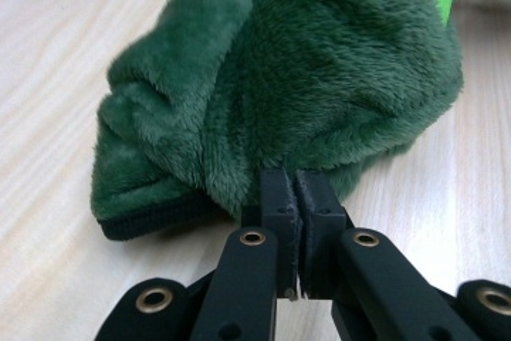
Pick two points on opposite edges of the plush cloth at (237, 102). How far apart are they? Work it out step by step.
True size ≈ 11.5 cm
Opposite edges: (100, 129), (458, 60)
Size in the image = √((458 − 100)² + (129 − 60)²) = 365 px
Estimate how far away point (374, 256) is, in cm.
6.6
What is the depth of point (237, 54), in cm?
11.9
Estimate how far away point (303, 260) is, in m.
0.08
